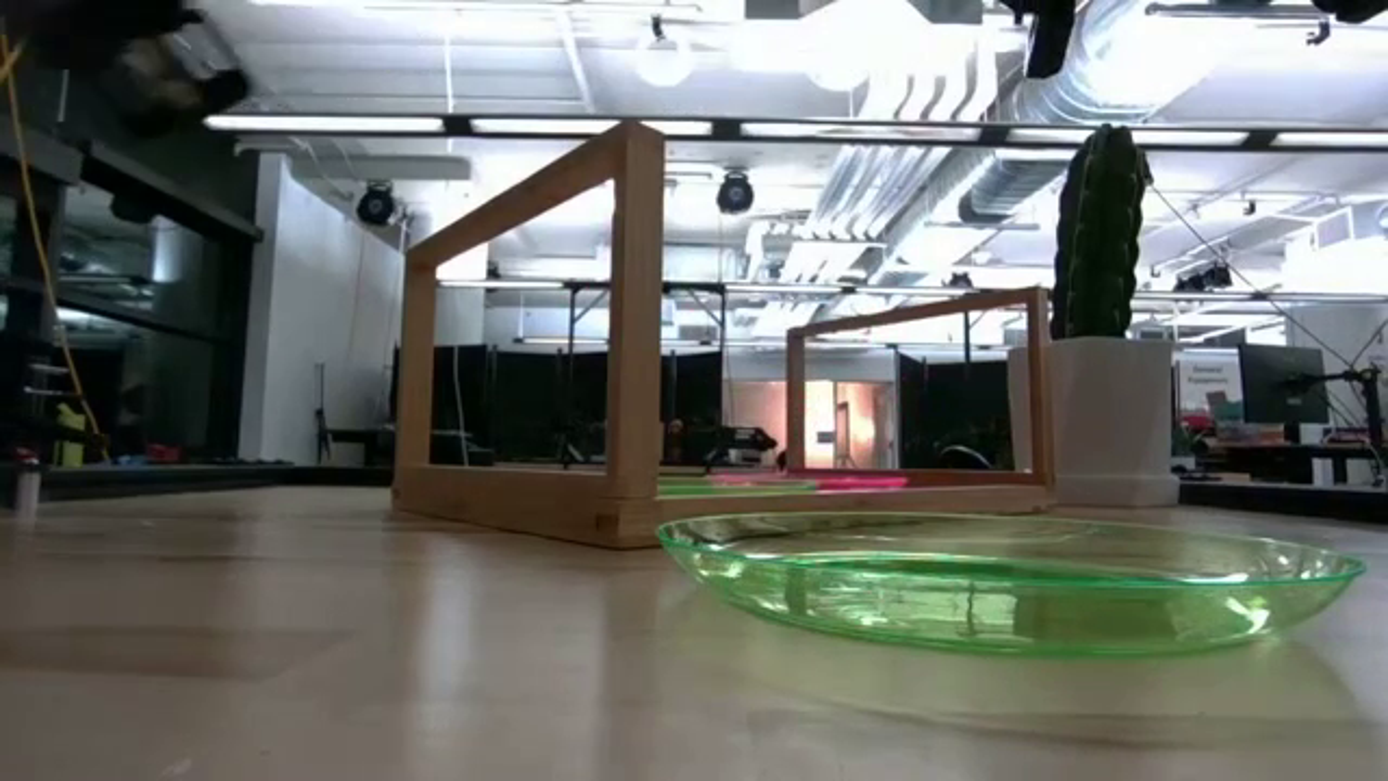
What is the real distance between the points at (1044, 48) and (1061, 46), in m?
0.010
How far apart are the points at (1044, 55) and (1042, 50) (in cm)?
0.3
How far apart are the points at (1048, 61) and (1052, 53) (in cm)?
0.6
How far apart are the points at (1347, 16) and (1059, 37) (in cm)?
14.6
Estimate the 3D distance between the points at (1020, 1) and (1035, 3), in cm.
1.8
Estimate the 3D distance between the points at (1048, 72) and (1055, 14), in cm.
3.5
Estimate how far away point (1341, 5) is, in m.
0.382
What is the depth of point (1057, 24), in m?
0.411
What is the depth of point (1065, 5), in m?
0.419
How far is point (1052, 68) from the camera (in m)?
0.431
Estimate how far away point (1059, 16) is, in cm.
43.0
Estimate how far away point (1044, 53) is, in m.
0.425
